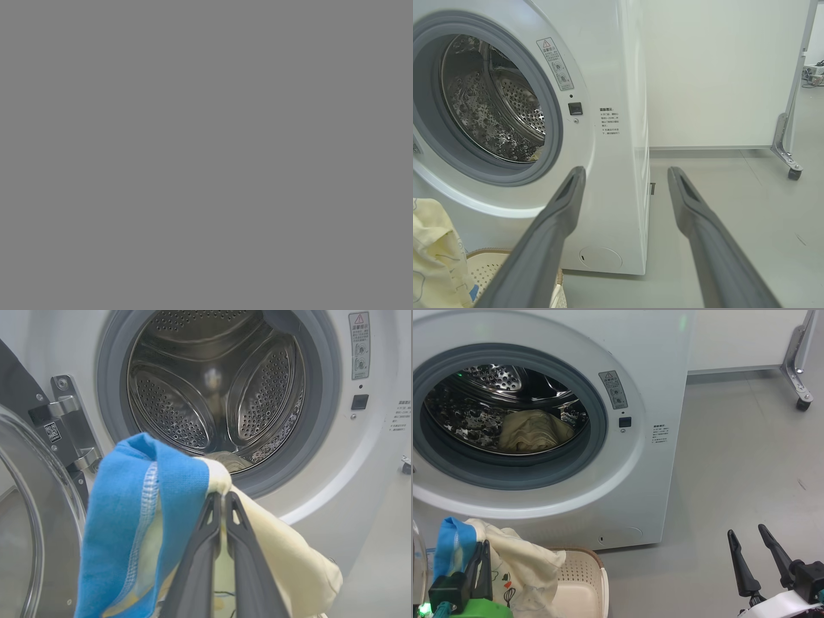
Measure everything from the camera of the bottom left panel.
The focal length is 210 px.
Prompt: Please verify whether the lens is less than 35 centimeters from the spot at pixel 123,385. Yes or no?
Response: yes

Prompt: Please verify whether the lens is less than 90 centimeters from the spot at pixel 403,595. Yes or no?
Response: yes

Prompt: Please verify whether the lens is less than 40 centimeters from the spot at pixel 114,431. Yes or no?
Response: yes

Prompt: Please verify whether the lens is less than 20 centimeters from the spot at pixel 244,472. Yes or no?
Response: no

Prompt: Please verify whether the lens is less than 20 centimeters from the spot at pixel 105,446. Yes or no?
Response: no

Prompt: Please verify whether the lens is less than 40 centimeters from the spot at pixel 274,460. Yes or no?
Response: yes

